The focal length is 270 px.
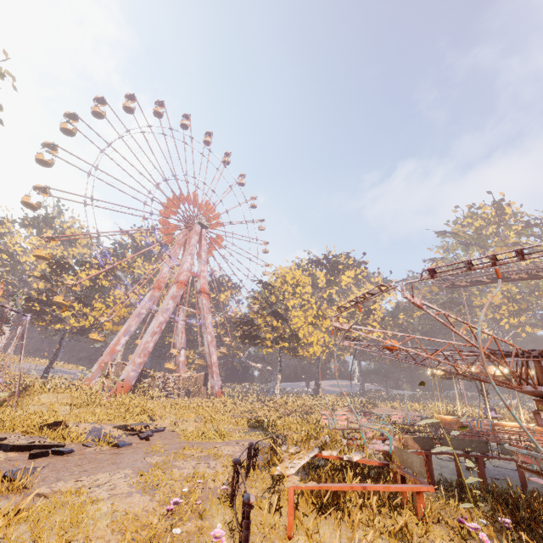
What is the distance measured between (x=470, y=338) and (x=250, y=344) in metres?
56.2

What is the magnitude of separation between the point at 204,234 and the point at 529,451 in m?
45.9

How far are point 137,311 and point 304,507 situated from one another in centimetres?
3960

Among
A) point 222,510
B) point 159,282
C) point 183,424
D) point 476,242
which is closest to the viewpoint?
point 222,510

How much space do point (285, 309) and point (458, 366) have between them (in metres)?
37.6

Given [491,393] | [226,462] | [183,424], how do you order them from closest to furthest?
[226,462]
[183,424]
[491,393]

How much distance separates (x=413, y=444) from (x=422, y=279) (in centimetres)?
656

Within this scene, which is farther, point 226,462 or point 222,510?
point 226,462

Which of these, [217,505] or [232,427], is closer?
[217,505]

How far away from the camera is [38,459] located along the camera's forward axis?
797cm

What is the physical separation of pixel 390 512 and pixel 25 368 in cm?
5536

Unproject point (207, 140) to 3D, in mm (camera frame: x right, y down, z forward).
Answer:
(-12623, -25830, 53500)

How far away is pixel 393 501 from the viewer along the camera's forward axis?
591 cm

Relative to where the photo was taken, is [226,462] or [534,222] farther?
[534,222]

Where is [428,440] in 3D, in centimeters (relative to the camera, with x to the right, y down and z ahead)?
(495, 536, 859)

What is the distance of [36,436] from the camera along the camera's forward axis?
10766mm

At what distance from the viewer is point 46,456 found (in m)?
8.27

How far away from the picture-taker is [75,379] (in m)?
44.9

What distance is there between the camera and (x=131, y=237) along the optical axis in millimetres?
67125

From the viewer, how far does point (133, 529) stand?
12.6 feet

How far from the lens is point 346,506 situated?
5238 millimetres

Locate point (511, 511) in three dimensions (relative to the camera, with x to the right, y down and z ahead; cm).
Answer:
(455, 455, 516)

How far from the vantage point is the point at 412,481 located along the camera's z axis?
5.37 meters
